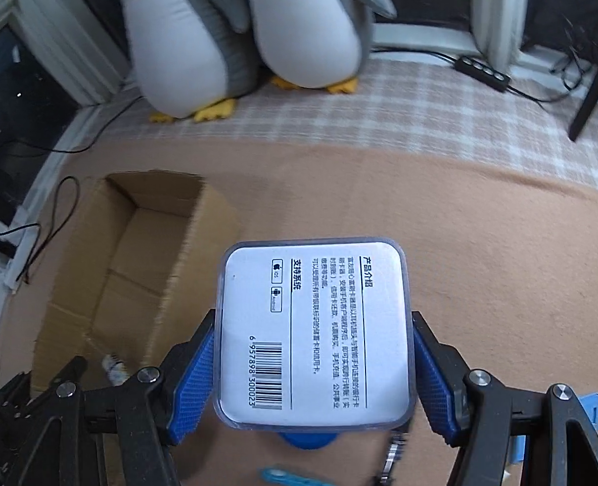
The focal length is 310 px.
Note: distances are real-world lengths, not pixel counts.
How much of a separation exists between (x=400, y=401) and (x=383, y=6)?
290 mm

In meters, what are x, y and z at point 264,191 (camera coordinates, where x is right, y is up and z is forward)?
(-0.031, 0.047, 0.275)

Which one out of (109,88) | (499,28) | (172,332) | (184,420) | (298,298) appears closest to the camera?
(184,420)

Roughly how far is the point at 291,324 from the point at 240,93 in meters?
0.337

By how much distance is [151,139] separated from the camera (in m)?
0.382

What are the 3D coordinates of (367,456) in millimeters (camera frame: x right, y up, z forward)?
(44, -143, 164)

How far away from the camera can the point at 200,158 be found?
0.325 m

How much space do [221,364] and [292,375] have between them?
0.025 m

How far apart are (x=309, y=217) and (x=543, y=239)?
0.194m

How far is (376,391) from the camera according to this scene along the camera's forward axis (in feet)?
0.281

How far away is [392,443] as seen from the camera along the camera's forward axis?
15.7 centimetres

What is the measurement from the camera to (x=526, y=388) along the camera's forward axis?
14.7 cm

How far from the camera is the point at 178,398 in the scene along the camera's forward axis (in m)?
0.070

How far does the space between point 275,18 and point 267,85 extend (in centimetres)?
11.6

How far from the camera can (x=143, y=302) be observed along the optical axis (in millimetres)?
263

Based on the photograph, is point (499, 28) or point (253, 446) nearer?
point (253, 446)

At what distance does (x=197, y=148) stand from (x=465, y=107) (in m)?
0.300

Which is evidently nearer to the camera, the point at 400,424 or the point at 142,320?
the point at 400,424

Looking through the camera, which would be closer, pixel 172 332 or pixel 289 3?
pixel 172 332

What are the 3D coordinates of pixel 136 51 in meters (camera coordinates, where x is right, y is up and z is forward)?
(-0.212, 0.241, 0.292)

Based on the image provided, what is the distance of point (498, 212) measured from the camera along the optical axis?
0.662ft

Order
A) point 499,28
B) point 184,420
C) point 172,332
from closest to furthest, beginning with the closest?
point 184,420, point 172,332, point 499,28

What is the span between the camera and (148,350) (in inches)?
6.59
